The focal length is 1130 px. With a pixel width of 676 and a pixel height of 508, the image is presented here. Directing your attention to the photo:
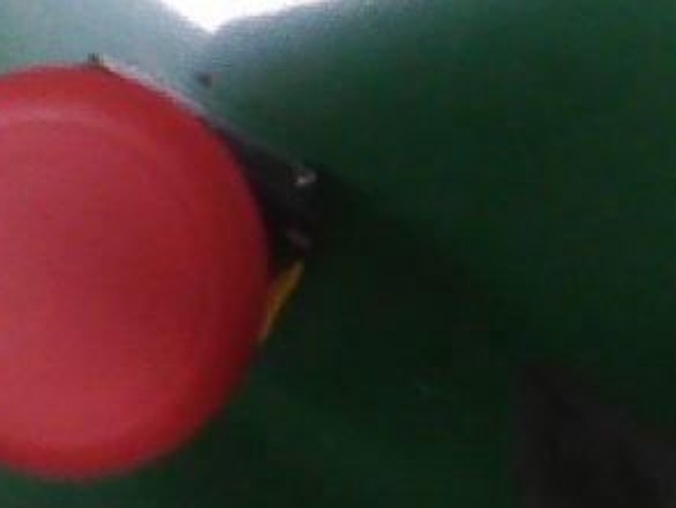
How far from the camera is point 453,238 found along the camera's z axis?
0.18 metres

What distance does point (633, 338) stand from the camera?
18.0cm

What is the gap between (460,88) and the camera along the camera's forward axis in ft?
0.57

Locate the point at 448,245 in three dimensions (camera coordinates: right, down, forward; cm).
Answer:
(1.7, -0.1, 17.8)

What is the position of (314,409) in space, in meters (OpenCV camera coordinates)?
(-0.004, 0.025, 0.183)

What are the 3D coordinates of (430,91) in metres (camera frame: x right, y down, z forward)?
(0.014, -0.025, 0.174)

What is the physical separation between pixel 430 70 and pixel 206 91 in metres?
0.04

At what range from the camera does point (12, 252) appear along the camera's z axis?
90 mm

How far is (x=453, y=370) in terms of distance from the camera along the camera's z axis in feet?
0.59

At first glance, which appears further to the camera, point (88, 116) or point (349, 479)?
point (349, 479)

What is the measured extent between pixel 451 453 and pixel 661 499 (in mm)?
94

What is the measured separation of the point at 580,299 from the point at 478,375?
2.0 centimetres

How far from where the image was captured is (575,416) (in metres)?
0.10

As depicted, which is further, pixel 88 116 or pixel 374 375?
pixel 374 375

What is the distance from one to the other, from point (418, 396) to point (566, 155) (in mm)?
44

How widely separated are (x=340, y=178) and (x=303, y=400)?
0.04 meters

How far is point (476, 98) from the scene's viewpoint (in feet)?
0.57

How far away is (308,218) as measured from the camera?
17.5 centimetres

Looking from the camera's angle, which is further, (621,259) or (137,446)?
(621,259)

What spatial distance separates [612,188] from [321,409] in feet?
0.19

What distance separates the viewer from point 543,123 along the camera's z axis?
17.5 cm
